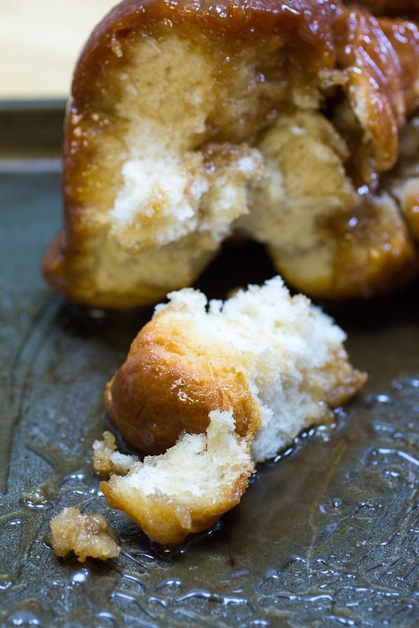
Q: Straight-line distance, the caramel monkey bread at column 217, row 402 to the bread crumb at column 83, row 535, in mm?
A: ~43 mm
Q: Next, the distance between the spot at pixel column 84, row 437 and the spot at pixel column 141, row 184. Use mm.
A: ~68 mm
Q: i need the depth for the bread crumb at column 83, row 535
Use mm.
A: ~239 mm
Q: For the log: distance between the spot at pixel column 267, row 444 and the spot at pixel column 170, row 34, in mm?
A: ~106 mm
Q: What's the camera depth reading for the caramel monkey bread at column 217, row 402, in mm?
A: ~253 mm
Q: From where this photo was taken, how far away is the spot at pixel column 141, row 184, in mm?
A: ~288 mm
